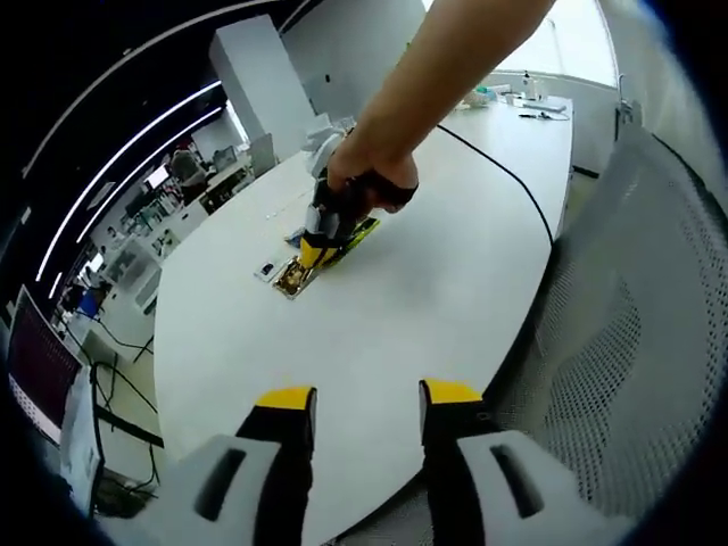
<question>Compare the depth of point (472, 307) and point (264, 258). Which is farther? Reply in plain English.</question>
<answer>From the camera's viewpoint, the farther of point (472, 307) and point (264, 258) is point (264, 258).</answer>
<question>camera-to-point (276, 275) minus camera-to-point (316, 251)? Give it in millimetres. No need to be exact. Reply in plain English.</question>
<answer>From the viewpoint, point (276, 275) is farther than point (316, 251) by approximately 60 millimeters.</answer>
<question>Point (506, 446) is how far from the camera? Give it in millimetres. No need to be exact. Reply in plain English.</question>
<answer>The estimated depth of point (506, 446) from the camera is 50 millimeters.</answer>
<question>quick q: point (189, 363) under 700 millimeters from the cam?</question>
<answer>Yes</answer>
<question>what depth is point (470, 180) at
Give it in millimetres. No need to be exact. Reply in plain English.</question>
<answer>From the lens, point (470, 180) is about 391 millimeters away.</answer>
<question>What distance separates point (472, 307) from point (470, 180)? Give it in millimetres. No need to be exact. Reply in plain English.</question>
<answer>The real-world distance between point (472, 307) and point (470, 180) is approximately 277 millimeters.</answer>
